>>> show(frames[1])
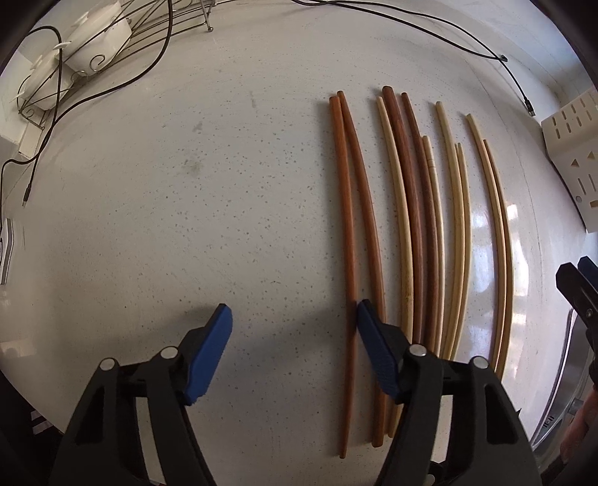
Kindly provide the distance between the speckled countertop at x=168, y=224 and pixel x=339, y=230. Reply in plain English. A string stretched from the speckled countertop at x=168, y=224 to pixel x=339, y=230 would measure 4.1 inches.
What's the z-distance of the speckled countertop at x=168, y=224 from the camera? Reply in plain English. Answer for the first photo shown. The distance from the camera to the speckled countertop at x=168, y=224 is 5.0 inches.
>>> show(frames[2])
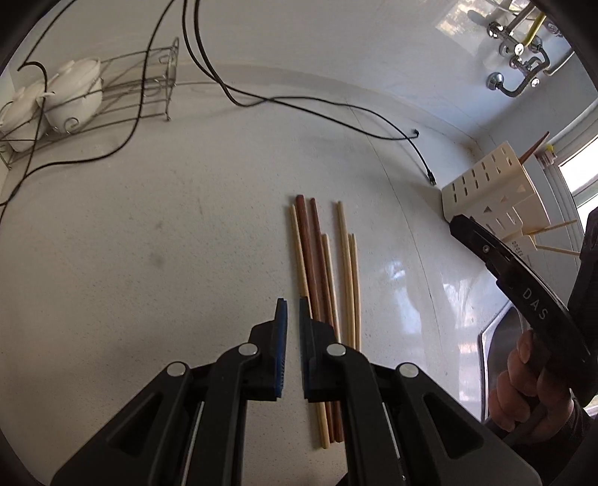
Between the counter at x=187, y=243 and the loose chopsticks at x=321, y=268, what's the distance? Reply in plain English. The counter at x=187, y=243 and the loose chopsticks at x=321, y=268 are 4.9 inches apart.
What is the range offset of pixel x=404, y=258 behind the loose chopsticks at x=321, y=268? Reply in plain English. The depth gap between the loose chopsticks at x=321, y=268 and the farther pixel x=404, y=258 is 1.8 inches.
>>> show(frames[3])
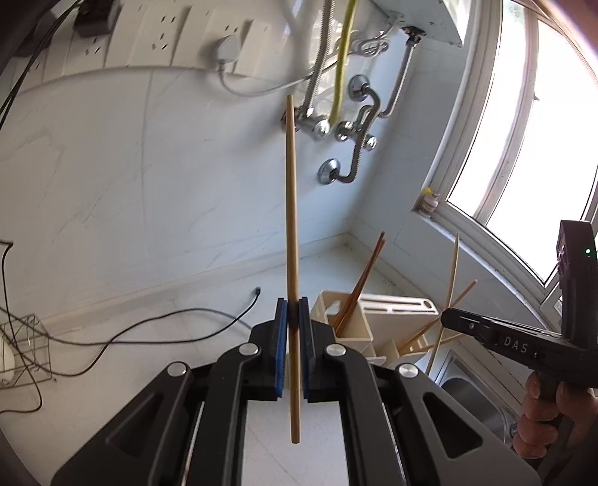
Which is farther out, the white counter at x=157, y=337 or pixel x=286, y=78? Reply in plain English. Between the white counter at x=157, y=337 and pixel x=286, y=78, the more distant from the lens is the white counter at x=157, y=337.
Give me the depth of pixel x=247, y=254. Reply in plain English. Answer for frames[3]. The photo places pixel x=247, y=254 at a depth of 19.3 inches.
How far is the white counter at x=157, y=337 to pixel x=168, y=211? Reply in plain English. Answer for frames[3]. Measured in 3D, the distance from the white counter at x=157, y=337 to pixel x=168, y=211 is 8.5 inches.
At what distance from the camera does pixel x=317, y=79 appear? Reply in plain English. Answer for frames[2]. The estimated depth of pixel x=317, y=79 from the camera is 12.1 inches.
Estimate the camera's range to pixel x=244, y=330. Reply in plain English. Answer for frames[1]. Seen from the camera, pixel x=244, y=330 lies at a depth of 4.8 inches.
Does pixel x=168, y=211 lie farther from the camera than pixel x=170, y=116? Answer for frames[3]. Yes.
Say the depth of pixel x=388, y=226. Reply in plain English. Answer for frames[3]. As far as I can tell, pixel x=388, y=226 is 25.1 inches from the camera.
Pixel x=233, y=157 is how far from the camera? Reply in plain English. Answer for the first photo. The estimated depth of pixel x=233, y=157 from the camera is 5.1 inches.
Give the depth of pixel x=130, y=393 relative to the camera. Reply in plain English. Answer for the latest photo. From where the picture was taken, pixel x=130, y=393 is about 9.1 inches away.
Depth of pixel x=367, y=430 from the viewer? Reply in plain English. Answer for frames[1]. Pixel x=367, y=430 sits 4.6 inches from the camera.
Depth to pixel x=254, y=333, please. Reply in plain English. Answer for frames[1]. Pixel x=254, y=333 is at a depth of 4.8 inches.
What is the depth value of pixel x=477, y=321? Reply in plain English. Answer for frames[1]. As far as I can tell, pixel x=477, y=321 is 4.8 inches from the camera.
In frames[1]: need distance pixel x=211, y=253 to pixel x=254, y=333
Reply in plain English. The distance of pixel x=211, y=253 from pixel x=254, y=333 is about 2.0 inches.
